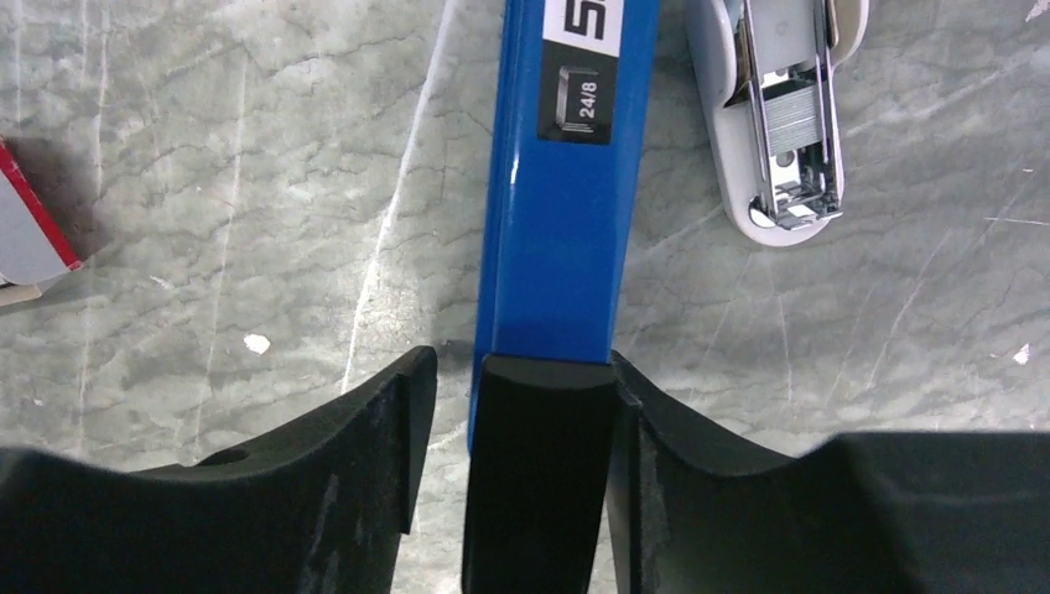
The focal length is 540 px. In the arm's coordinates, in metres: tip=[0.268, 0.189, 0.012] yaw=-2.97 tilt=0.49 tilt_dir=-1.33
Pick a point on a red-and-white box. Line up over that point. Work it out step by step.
Red-and-white box: at (37, 259)
Spot straight below the gripper: (514, 361)
Error right in the picture ~ -0.115 m
Error up in the picture ~ 0.032 m
Picture right, in the arm's axes = (cos(yaw), sin(yaw)) = (cos(-2.97), sin(-2.97)) = (-0.985, -0.171)
Picture up, in the arm's axes = (-sin(yaw), cos(yaw)) = (0.171, -0.985)
Move = error right * picture right + error up * picture up = -0.115 * (-0.985, -0.171) + 0.032 * (0.171, -0.985) = (0.119, -0.012) m
Target = tip + move = (0.268, 0.189) + (0.119, -0.012) = (0.387, 0.177) m
Distance to move = sqrt(0.119**2 + (-0.012)**2) = 0.120 m
Lined up before the move (within 0.02 m)? 0.120 >= 0.02, so no
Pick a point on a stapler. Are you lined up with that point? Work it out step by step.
Stapler: at (770, 46)
Spot straight below the gripper: (514, 361)
Error right in the picture ~ 0.054 m
Error up in the picture ~ 0.079 m
Picture right, in the arm's axes = (cos(yaw), sin(yaw)) = (cos(-2.97), sin(-2.97)) = (-0.985, -0.171)
Picture up, in the arm's axes = (-sin(yaw), cos(yaw)) = (0.171, -0.985)
Move = error right * picture right + error up * picture up = 0.054 * (-0.985, -0.171) + 0.079 * (0.171, -0.985) = (-0.040, -0.087) m
Target = tip + move = (0.268, 0.189) + (-0.040, -0.087) = (0.228, 0.102) m
Distance to move = sqrt((-0.040)**2 + (-0.087)**2) = 0.096 m
Lined up (within 0.02 m)? 0.096 >= 0.02, so no
